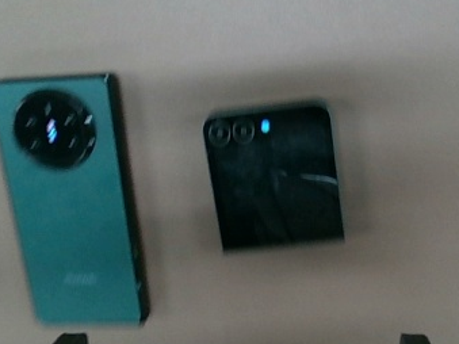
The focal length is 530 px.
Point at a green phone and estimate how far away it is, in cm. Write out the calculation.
Pixel: (61, 136)
Edge pixels: (12, 209), (131, 192)
Apparent size = √((131 - 12)² + (209 - 192)²) = 120 px
Real size ≈ 7.2 cm
Distance = focal length × real size / apparent size = 530 × 7.2 / 120 = 31.8 cm
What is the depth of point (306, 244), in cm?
32.0
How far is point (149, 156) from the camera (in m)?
0.31
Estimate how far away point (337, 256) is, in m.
0.32
